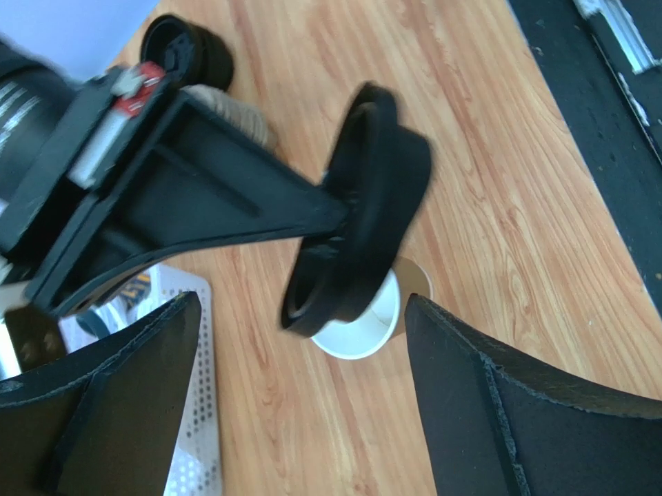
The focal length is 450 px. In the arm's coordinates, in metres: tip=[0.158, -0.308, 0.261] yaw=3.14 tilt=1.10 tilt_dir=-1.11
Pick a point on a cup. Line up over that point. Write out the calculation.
Cup: pixel (352, 339)
Where the gripper would land: (524, 291)
Gap right in the picture ≈ -0.093 m
Gap up in the picture ≈ -0.036 m
Picture right, in the arm's axes = (cos(yaw), sin(yaw)) = (cos(3.14), sin(3.14)) = (-1.000, 0.002)
Picture up, in the arm's axes = (-sin(yaw), cos(yaw)) = (-0.002, -1.000)
Move = gap right × picture right + gap up × picture up = -0.093 × (-1.000, 0.002) + (-0.036) × (-0.002, -1.000) = (0.093, 0.036) m
Goal = tip + move = (0.158, -0.308) + (0.093, 0.036) = (0.251, -0.272) m
Length of the move = √(0.093² + 0.036²) = 0.100 m
Lined up before the move (within 0.02 m)? 0.100 ≥ 0.02, so no
